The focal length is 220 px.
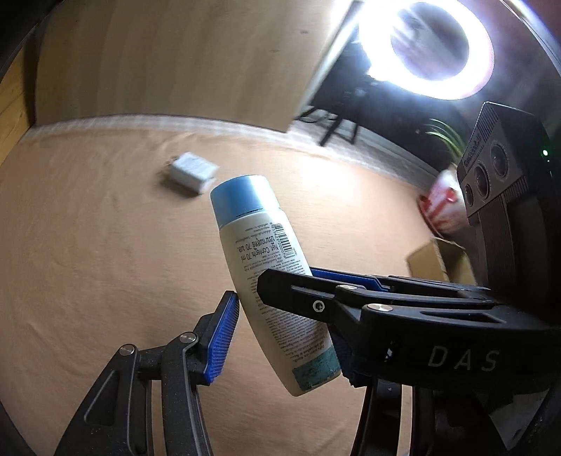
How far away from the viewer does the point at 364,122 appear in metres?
0.563

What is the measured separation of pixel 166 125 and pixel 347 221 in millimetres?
349

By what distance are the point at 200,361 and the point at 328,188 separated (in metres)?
0.339

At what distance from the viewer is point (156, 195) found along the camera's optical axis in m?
0.226

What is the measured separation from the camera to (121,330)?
0.466 ft

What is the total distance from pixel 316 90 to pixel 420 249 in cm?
42.7

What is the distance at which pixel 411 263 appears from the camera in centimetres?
34.3

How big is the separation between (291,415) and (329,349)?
12.0 centimetres

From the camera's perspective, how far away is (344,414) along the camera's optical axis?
174 mm

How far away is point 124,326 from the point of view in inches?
5.71

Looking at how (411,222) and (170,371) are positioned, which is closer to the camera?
(170,371)

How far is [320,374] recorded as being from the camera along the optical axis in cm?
10.4

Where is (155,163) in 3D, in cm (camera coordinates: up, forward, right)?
(10.2, 24.7, -17.1)

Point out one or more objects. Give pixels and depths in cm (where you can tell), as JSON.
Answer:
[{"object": "bright ring light", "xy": [442, 46]}, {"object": "tan cloth", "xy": [88, 263]}, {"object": "blue cap", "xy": [245, 200], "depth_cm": 13.3}, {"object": "white plug charger", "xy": [191, 172], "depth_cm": 23.3}, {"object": "cardboard box", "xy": [442, 263], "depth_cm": 28.0}]

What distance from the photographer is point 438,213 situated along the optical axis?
0.458m

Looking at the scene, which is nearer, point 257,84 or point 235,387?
point 235,387

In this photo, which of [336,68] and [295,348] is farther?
[336,68]

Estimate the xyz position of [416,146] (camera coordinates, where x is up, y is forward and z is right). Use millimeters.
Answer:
(362, 673, 532)
